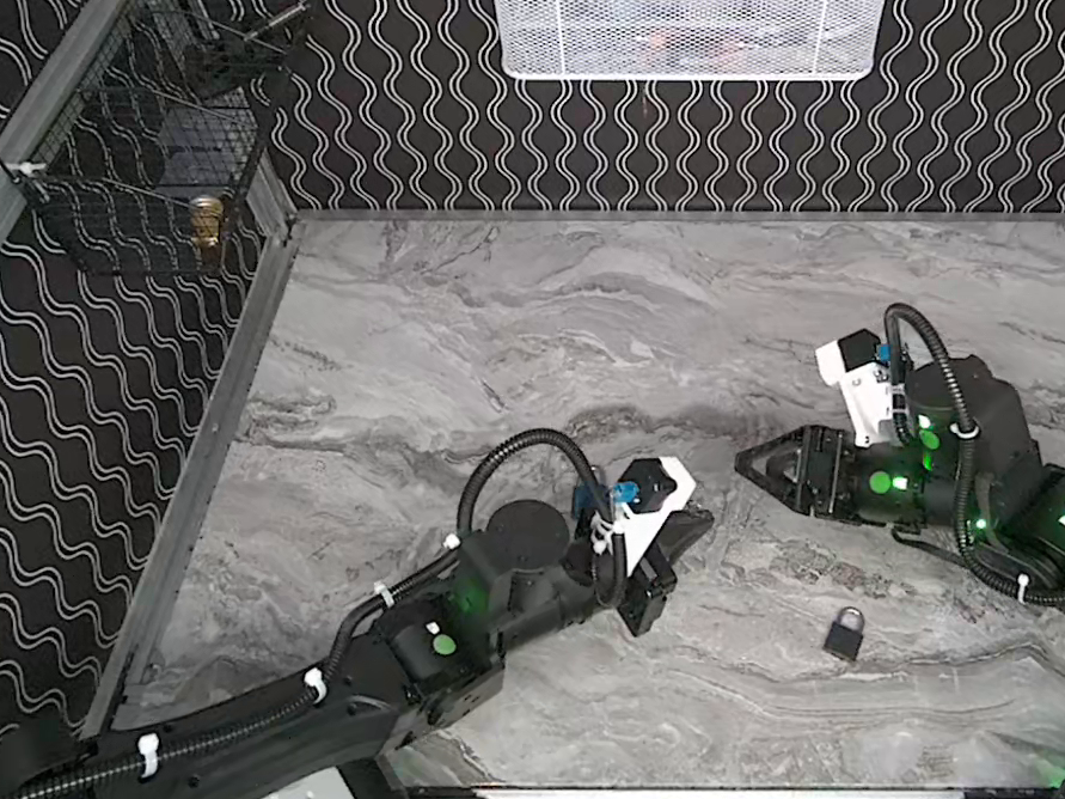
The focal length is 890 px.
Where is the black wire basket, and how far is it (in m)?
(173, 85), 1.012 m
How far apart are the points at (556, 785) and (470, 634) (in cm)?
27.7
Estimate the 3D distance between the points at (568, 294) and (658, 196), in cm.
20.8
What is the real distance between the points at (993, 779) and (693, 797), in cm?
26.8
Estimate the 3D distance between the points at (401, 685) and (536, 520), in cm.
13.1
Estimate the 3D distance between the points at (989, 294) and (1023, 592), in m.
0.66
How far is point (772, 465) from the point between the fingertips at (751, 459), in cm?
2.5
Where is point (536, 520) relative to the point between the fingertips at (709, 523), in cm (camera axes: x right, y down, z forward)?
-12.7, -3.6, -14.4
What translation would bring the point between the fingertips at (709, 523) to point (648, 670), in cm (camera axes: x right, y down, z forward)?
-5.2, 16.4, 9.9
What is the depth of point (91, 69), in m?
0.80
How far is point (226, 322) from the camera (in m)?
1.14
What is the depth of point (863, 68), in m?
0.94
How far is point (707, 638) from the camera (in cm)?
87.0
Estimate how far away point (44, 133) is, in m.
0.74
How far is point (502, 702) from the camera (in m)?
0.84
